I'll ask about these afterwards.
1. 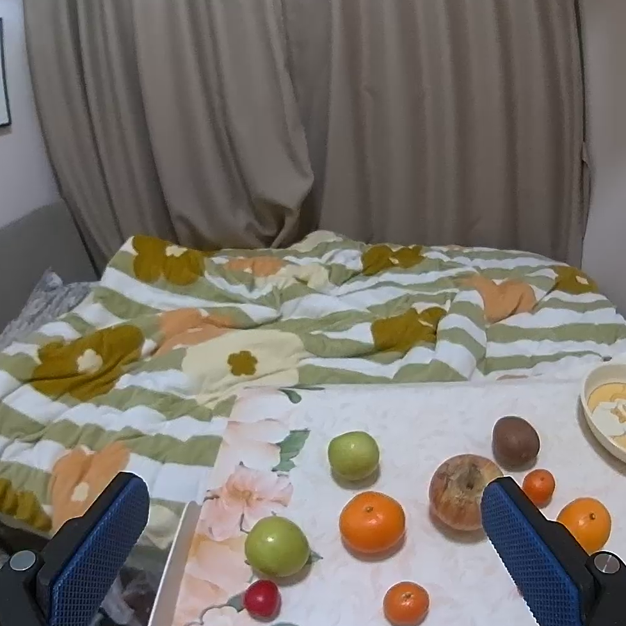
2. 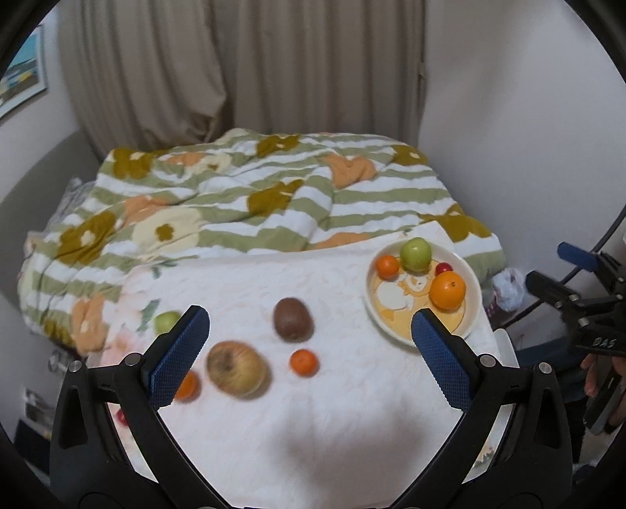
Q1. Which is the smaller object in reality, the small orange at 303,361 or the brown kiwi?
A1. the small orange

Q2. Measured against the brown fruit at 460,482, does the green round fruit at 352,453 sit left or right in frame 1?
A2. left

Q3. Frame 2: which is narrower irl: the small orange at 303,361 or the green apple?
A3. the small orange

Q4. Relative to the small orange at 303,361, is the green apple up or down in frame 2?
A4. up

